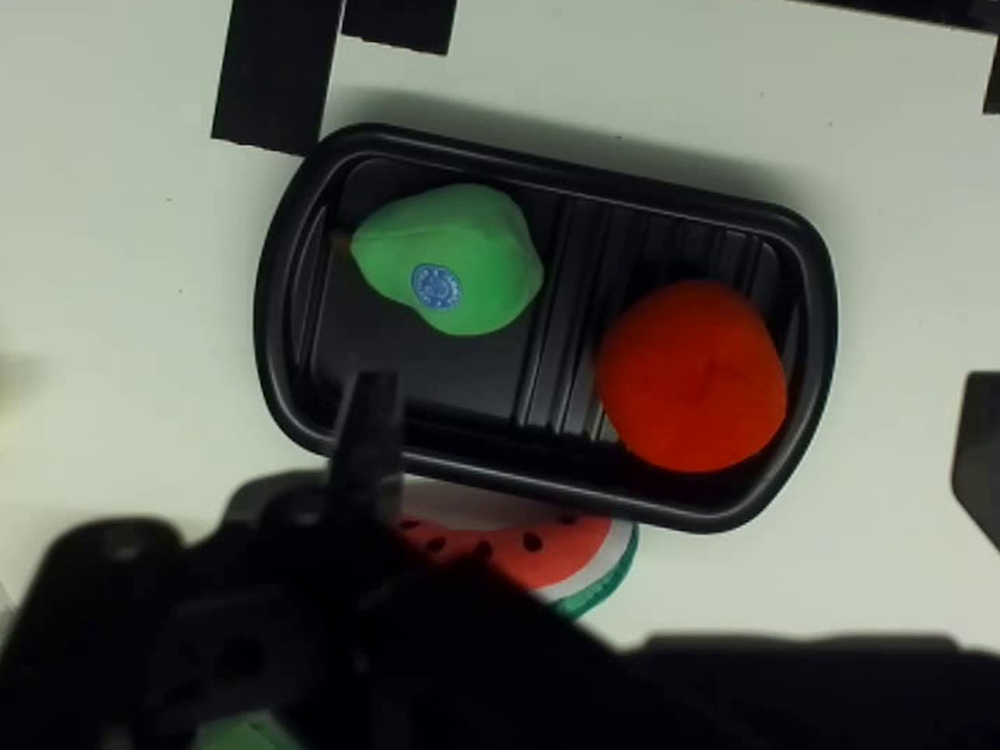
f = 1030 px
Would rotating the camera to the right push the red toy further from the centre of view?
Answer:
no
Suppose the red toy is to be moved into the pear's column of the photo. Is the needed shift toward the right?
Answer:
no
